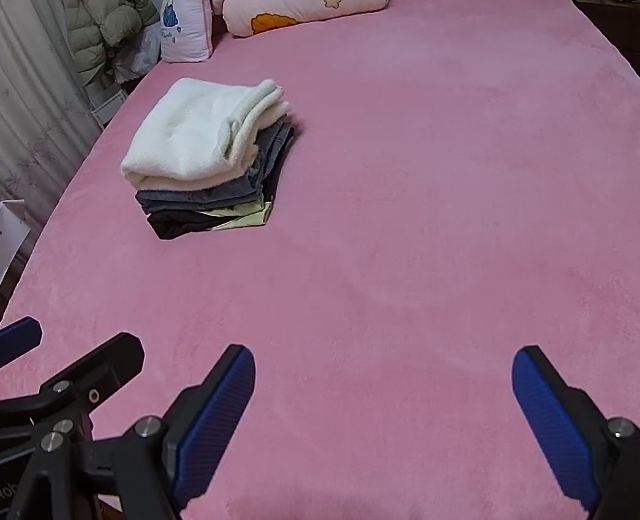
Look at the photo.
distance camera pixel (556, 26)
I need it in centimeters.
About 83cm.
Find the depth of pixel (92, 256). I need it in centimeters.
Approximately 79cm.
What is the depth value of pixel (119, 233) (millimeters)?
The depth is 801mm.
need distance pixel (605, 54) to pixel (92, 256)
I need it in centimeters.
I get 145cm.
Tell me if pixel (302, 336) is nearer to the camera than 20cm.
No.
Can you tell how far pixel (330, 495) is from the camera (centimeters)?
It's roughly 38cm from the lens.
